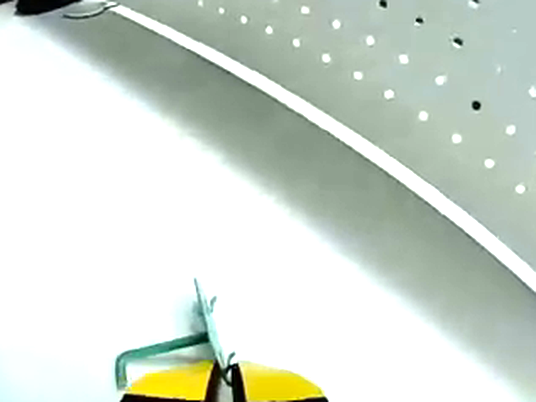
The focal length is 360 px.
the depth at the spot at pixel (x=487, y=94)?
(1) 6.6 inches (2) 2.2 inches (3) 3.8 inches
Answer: 1
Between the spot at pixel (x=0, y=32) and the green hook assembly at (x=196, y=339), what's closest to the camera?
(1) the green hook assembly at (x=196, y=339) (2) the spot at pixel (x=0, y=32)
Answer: 1
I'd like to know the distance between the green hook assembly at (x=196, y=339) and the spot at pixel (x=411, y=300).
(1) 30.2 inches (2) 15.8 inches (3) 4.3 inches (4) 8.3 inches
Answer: 3
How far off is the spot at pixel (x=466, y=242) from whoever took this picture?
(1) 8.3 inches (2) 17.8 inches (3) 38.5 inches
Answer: 1
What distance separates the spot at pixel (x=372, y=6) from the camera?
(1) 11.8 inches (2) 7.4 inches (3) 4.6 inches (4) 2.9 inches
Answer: 2
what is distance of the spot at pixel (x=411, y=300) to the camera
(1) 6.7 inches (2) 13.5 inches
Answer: 1
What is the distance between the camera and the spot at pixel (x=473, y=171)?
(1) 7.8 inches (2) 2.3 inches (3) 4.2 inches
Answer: 1
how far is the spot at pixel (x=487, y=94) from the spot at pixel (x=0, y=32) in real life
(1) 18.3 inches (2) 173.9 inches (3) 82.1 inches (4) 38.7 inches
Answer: 1
